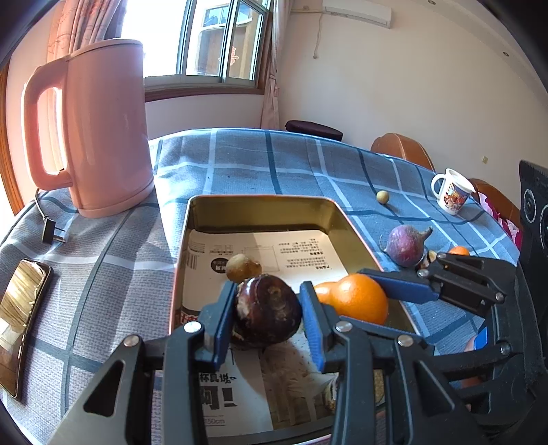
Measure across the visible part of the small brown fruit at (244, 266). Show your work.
Real span: about 2.7 cm
Edge pixels: (226, 274), (257, 261)
Span in pixels = sqrt((257 - 226)^2 + (274 - 261)^2) = 34 px
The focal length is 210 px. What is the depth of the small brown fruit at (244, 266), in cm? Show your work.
Distance from the camera = focal length * real span / span in pixels = 210 * 2.7 / 34 = 16.7 cm
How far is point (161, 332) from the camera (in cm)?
12.8
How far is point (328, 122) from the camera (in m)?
2.175
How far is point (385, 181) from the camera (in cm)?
40.8
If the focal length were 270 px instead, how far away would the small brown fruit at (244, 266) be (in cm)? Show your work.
Distance from the camera = focal length * real span / span in pixels = 270 * 2.7 / 34 = 21.4 cm
